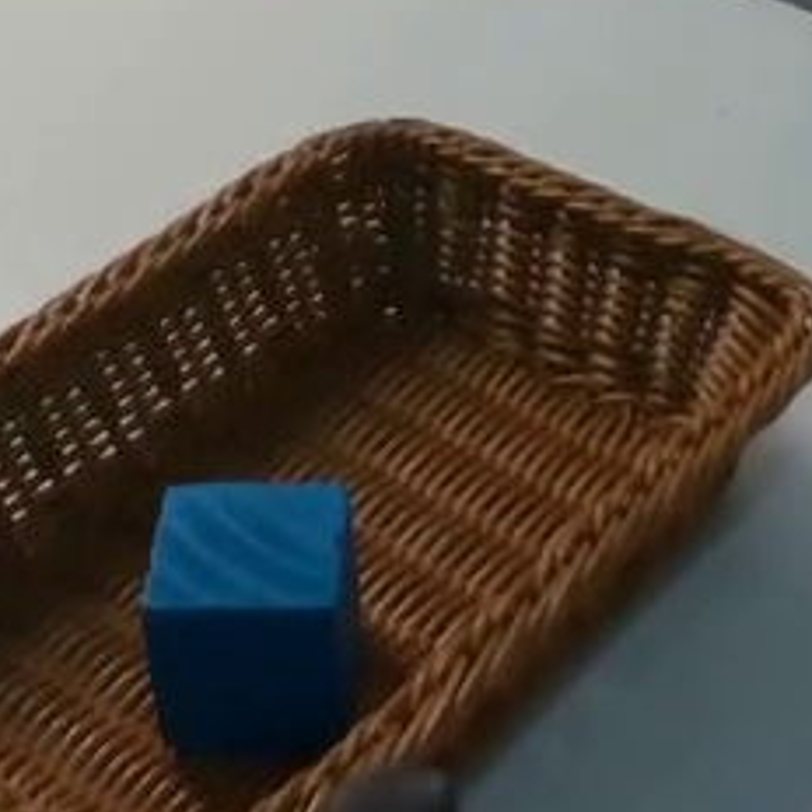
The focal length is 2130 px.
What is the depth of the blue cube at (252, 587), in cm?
55.4
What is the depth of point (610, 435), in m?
0.671
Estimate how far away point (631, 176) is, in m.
0.813
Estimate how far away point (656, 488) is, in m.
0.572
